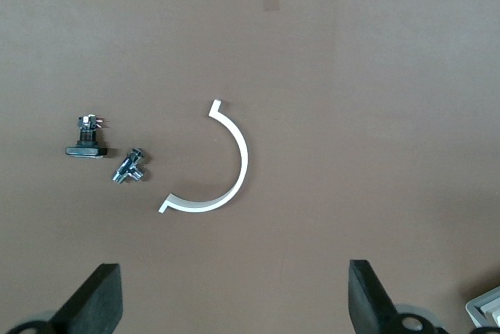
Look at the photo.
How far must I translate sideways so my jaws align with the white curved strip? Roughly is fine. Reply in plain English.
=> In the left-right direction, the white curved strip is displaced from the claw by 9 cm left.
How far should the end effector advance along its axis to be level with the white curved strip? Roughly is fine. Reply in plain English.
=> Along where the gripper points, the separation between its tips and the white curved strip is 43 cm.
